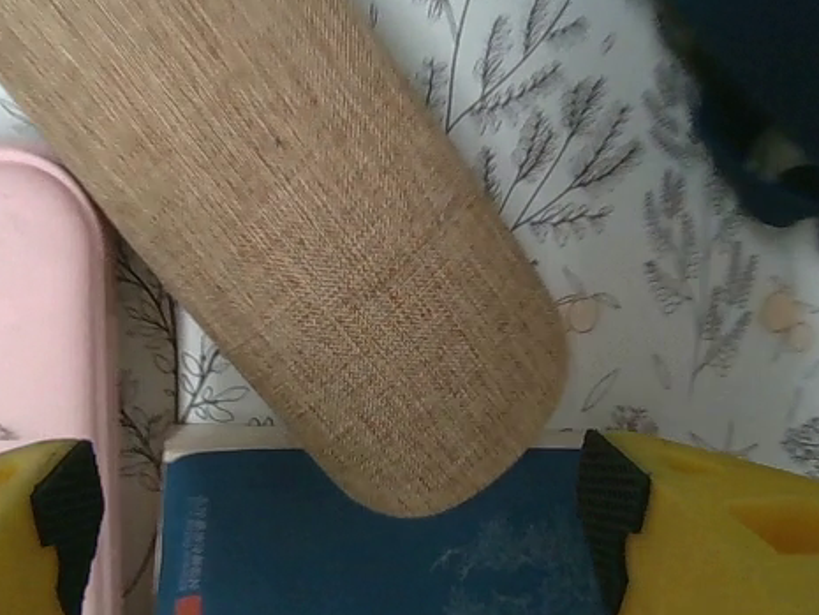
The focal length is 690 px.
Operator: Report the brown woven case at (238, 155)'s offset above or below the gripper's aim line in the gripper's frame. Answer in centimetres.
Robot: It's 2.9 centimetres up.
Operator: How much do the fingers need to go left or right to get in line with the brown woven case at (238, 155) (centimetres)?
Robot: Should be 1.7 centimetres to the left.
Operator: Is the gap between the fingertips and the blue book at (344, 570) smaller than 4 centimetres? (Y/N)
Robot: N
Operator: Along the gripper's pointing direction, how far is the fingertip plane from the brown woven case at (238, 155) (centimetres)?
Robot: About 4.3 centimetres.
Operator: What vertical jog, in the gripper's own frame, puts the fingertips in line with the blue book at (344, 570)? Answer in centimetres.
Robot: It's 7.4 centimetres down.
